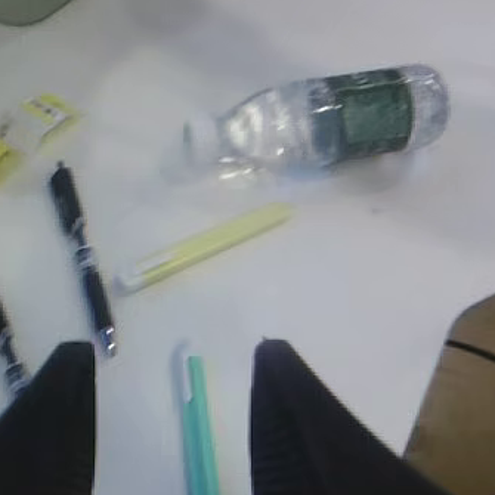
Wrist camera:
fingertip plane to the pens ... 30.7 cm
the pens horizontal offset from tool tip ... 5.2 cm to the left
